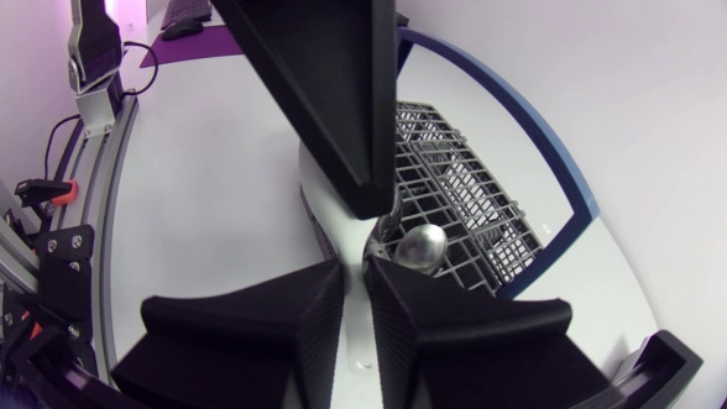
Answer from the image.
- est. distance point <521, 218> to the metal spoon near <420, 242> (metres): 0.128
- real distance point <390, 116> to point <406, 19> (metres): 1.108
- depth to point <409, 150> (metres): 0.240
